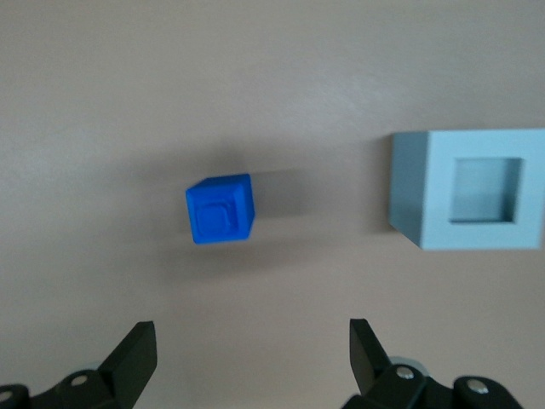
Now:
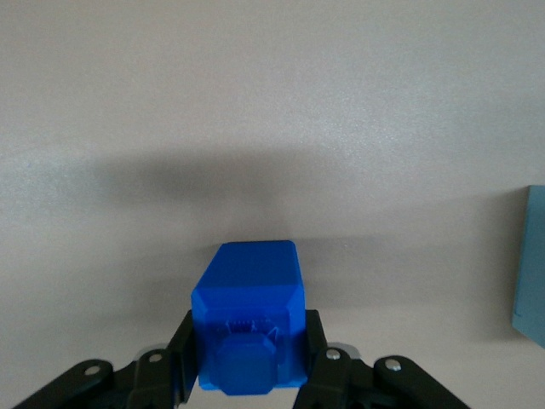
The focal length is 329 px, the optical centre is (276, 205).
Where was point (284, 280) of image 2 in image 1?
[234, 182]
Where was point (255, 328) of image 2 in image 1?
[217, 203]
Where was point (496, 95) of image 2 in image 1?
[370, 76]
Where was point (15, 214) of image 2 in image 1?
[75, 161]
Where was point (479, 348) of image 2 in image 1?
[370, 239]
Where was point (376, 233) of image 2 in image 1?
[300, 166]
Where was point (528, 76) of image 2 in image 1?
[389, 64]
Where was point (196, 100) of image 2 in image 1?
[184, 86]
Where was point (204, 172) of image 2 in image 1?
[191, 130]
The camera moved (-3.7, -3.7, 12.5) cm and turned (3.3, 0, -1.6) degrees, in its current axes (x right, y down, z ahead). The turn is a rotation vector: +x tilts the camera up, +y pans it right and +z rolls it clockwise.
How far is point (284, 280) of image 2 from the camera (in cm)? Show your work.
In image 1: (234, 182)
Lens distortion: small
Corrected for the turn = (234, 182) rotated by (-3.3, 0, 1.6) degrees = (234, 200)
Disparity in y = 200 - 280 = -80 px
Pixels from centre = 200 - 205 = -5 px
Depth = (focal length × move down - pixels from centre × move ahead) / disparity = (329 × (-3.7) - (-5) × 12.5) / (-80) = (-1217.3 - (-62.5)) / (-80) = -1154.8 / (-80) = 14.4 cm
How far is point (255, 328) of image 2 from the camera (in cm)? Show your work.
In image 1: (217, 203)
Lens distortion: small
Corrected for the turn = (217, 203) rotated by (-3.3, 0, 1.6) degrees = (217, 220)
Disparity in y = 220 - 328 = -108 px
Pixels from centre = 220 - 205 = 15 px
Depth = (focal length × move down - pixels from centre × move ahead) / disparity = (329 × (-3.7) - 15 × 12.5) / (-108) = (-1217.3 - 187.5) / (-108) = -1404.8 / (-108) = 13.0 cm
